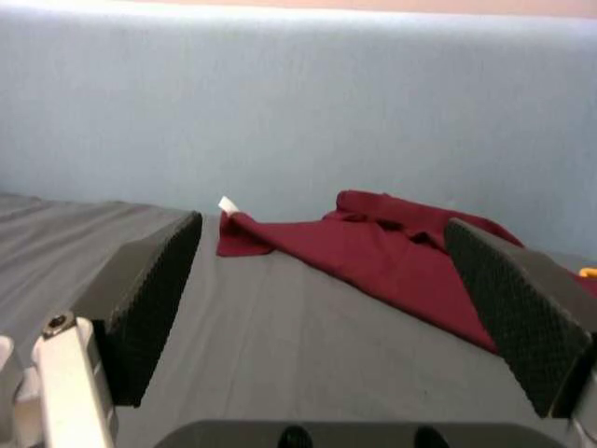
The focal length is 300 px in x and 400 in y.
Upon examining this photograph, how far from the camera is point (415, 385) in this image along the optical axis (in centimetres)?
30.9

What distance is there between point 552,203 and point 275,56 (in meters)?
0.462

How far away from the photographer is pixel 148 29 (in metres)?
0.448

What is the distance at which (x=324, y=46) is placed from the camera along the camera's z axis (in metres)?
0.430

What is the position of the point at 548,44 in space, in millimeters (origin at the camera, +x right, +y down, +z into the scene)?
(334, -179, 396)

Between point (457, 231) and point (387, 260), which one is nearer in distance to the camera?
point (457, 231)

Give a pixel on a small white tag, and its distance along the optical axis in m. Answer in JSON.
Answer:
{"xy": [227, 204], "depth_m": 0.512}

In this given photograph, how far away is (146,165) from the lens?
52.7cm

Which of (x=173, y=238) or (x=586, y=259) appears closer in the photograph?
(x=173, y=238)

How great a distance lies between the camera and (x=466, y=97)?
43.1 cm

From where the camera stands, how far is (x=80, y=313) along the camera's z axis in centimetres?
7.5

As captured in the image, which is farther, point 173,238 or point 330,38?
point 330,38

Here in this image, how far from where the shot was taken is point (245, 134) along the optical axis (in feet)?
1.607

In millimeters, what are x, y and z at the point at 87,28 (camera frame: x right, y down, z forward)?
(-318, -225, 457)

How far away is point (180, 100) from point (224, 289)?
244mm

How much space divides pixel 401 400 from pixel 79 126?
1.913 ft

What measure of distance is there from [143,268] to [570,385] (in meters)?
0.113

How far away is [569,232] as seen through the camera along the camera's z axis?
481 mm
